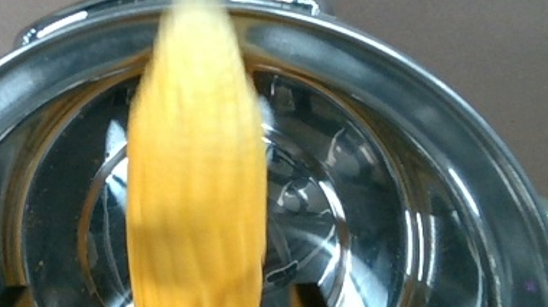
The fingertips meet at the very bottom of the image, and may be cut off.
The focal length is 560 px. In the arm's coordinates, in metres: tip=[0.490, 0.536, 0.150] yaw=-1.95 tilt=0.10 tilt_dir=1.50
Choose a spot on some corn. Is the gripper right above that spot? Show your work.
Corn: at (193, 211)
Spot straight below the gripper: (173, 270)
Gap right in the image ~ 0.006 m
Gap up in the image ~ 0.022 m
Image right, in the arm's axes = (cos(yaw), sin(yaw)) = (cos(-1.95), sin(-1.95)) = (-0.370, -0.929)
Image up, in the arm's axes = (-sin(yaw), cos(yaw)) = (0.929, -0.370)
Move = gap right * image right + gap up * image up = 0.006 * (-0.370, -0.929) + 0.022 * (0.929, -0.370) = (0.018, -0.014) m
Target = tip + move = (0.490, 0.536) + (0.018, -0.014) = (0.508, 0.522) m
Distance to move = sqrt(0.018**2 + (-0.014)**2) = 0.023 m
Lined up (within 0.02 m)? 0.023 >= 0.02, so no
